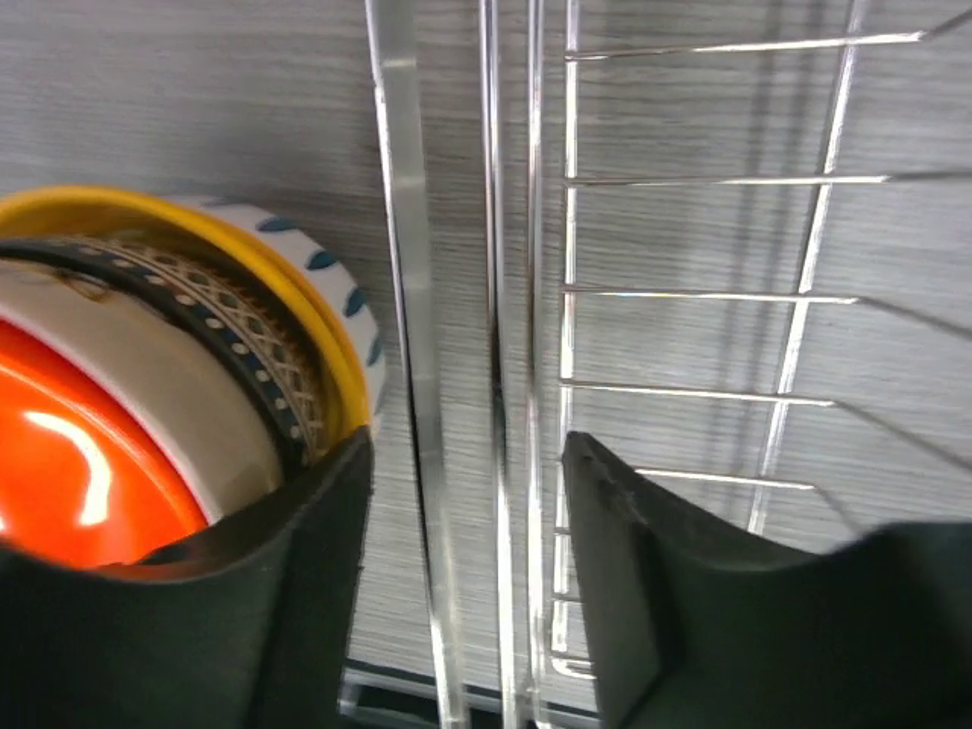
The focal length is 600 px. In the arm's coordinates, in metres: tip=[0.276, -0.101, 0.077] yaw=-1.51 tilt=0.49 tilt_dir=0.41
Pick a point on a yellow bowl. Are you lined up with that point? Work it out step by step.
Yellow bowl: pixel (72, 208)
Going straight down, the gripper lands at: (508, 346)
Gap right in the image ≈ -0.093 m
Gap up in the image ≈ 0.055 m
Image right, in the arm's axes = (cos(yaw), sin(yaw)) = (cos(-1.51), sin(-1.51)) = (0.061, -0.998)
Image up, in the arm's axes = (-sin(yaw), cos(yaw)) = (0.998, 0.061)
Move = gap right × image right + gap up × image up = -0.093 × (0.061, -0.998) + 0.055 × (0.998, 0.061) = (0.049, 0.096) m
Target = tip + move = (0.276, -0.101) + (0.049, 0.096) = (0.325, -0.005) m
Distance to move = √(0.049² + 0.096²) = 0.108 m
Lined up (within 0.02 m)? 0.108 ≥ 0.02, so no
